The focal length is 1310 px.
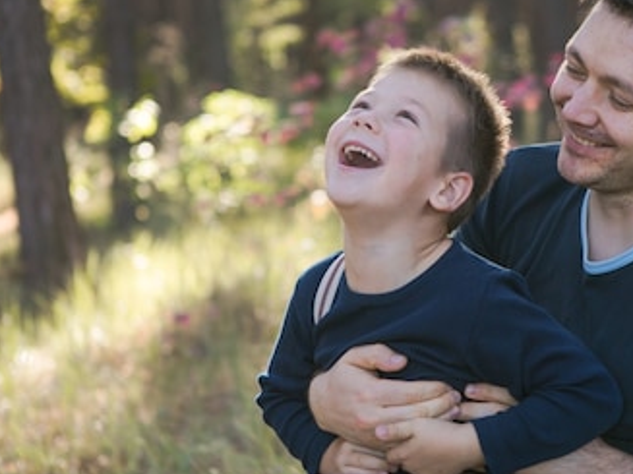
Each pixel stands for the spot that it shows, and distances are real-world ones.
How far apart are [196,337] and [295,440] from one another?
151 inches

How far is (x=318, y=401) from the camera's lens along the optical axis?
307cm

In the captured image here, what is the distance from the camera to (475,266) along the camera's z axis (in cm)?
306

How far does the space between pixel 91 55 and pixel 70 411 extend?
45.6 ft

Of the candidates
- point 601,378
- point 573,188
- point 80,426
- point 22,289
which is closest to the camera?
point 601,378

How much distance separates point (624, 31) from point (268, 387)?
4.06 ft

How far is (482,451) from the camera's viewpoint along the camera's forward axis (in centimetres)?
284

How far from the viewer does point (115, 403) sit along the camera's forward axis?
6007 mm

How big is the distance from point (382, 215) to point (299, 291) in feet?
1.10

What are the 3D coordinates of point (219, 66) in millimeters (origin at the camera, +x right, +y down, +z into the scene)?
(-1433, -2537, 19718)

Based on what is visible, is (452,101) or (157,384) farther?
(157,384)

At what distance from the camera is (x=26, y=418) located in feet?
19.5

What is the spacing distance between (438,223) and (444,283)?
205 mm

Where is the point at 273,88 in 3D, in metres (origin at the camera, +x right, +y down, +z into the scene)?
(-0.99, -3.51, 31.10)

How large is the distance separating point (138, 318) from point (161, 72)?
51.5 feet

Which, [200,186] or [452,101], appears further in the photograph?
[200,186]

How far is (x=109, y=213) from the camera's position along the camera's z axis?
650 inches

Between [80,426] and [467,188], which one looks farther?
[80,426]

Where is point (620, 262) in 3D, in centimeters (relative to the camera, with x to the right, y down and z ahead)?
(72, 6, 305)

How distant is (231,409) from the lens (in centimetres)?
590

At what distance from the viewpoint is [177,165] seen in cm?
1052

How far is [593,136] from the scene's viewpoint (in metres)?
3.14

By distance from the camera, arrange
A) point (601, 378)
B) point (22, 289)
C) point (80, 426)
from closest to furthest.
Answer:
point (601, 378) → point (80, 426) → point (22, 289)
